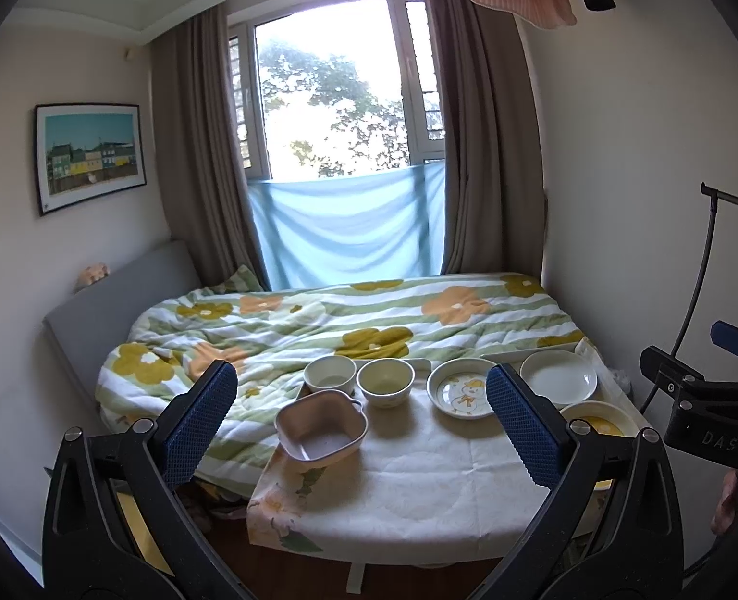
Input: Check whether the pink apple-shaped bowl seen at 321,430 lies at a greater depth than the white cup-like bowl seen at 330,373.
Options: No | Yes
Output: No
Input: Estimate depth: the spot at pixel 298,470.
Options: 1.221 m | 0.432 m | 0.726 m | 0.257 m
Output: 0.432 m
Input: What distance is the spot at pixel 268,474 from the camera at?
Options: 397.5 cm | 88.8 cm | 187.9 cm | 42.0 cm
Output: 42.0 cm
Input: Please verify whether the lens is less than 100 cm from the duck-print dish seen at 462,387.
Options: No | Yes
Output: Yes
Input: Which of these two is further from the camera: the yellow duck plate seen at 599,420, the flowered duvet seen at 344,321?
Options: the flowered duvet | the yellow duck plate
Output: the flowered duvet
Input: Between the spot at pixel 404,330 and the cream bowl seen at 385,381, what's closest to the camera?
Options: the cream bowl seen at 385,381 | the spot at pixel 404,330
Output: the cream bowl seen at 385,381
